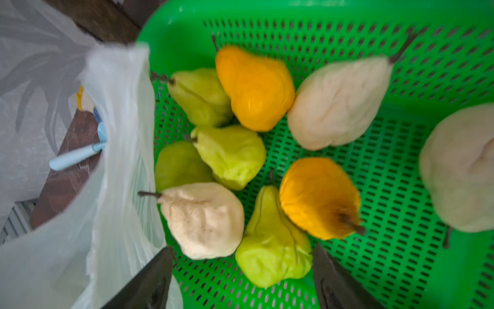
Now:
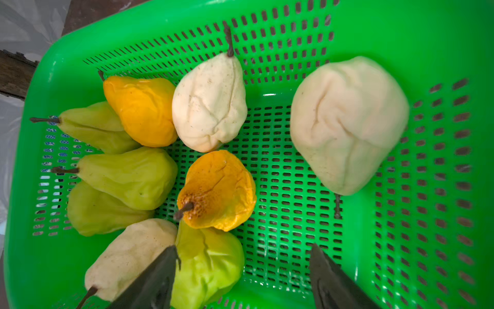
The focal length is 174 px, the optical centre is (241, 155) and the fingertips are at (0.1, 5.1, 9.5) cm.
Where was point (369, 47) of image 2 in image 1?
out of view
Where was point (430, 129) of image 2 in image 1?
out of view
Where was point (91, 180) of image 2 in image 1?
[207, 153]
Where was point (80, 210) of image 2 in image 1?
[170, 175]
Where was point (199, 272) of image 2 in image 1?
[286, 261]
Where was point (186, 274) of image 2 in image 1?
[275, 258]
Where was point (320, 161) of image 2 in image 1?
[462, 195]
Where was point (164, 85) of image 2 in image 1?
[286, 71]
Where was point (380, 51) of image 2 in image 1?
out of view
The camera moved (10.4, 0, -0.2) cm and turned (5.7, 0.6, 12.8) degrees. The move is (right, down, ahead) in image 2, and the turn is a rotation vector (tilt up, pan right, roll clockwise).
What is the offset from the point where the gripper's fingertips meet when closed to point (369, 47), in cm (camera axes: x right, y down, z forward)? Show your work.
Match in image 1: out of view, so can't triangulate
Estimated depth ≈ 11.0 cm
Right of the camera ≈ 8.1 cm
Down from the camera ≈ -6.4 cm
Offset = (right, down, depth) - fingertips = (8.1, -6.4, 11.0) - (0.1, 5.1, 9.5) = (8.0, -11.5, 1.5) cm
Between the fingers? no
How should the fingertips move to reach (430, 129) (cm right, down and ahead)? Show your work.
Match in image 1: out of view, so can't triangulate
Estimated depth ≈ 9.5 cm
Right of the camera ≈ 10.4 cm
Down from the camera ≈ -1.3 cm
Offset = (right, down, depth) - fingertips = (10.4, -1.3, 9.5) - (0.1, 5.1, 9.5) = (10.3, -6.4, 0.0) cm
Between the fingers? no
